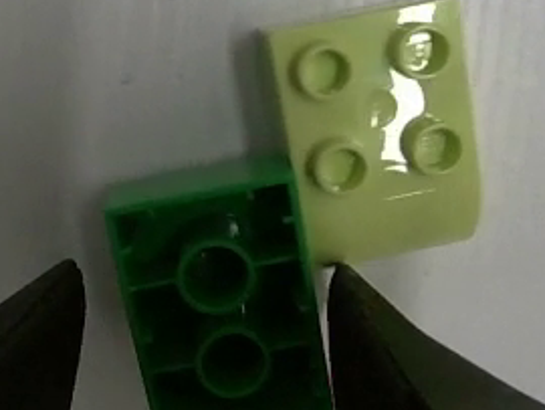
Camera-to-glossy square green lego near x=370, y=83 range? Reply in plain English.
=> Maybe 12.9 centimeters.
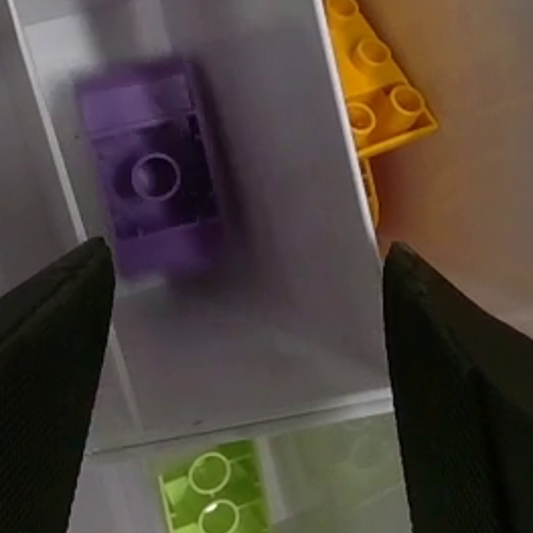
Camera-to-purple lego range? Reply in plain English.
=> Maybe 19.5 centimeters.
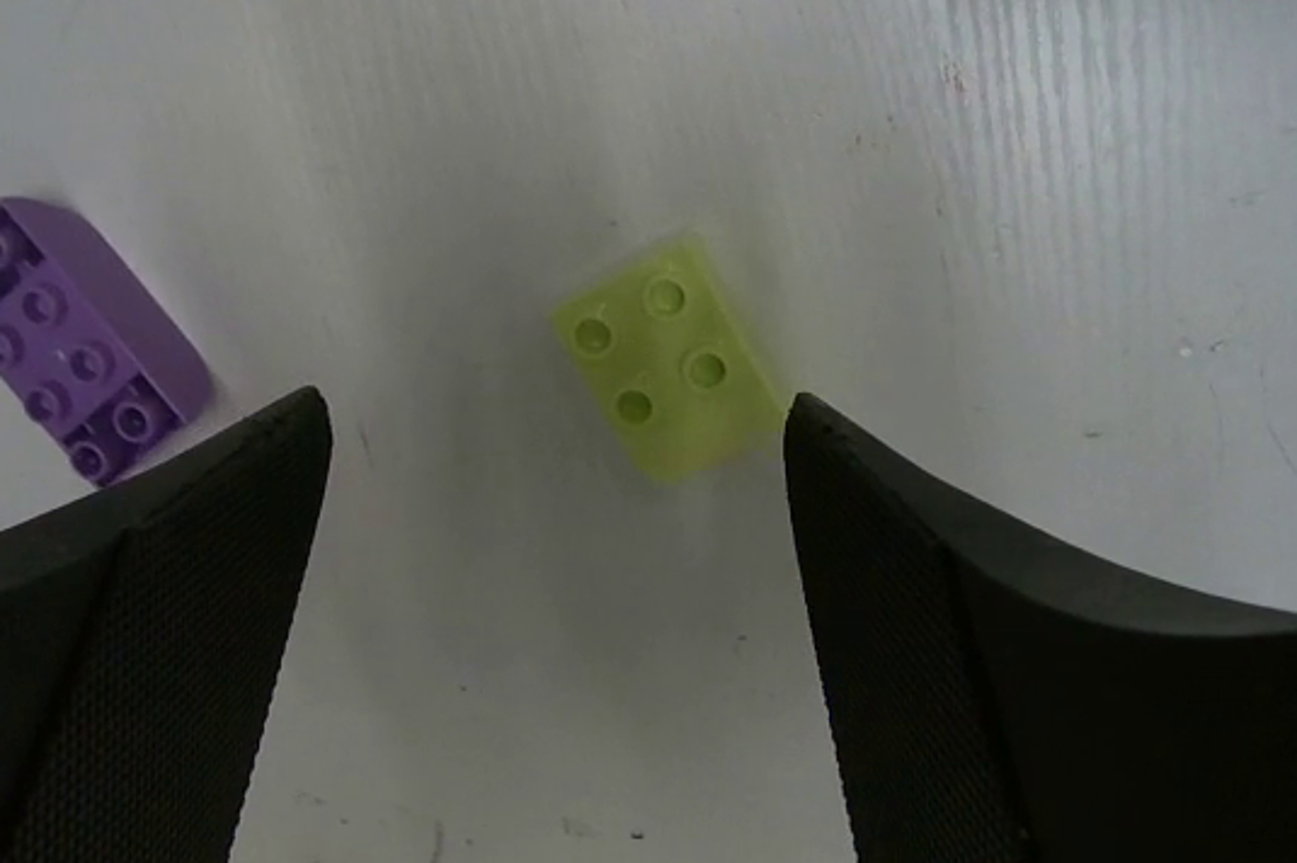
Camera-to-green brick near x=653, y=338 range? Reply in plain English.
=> Maybe 18.2 centimeters.
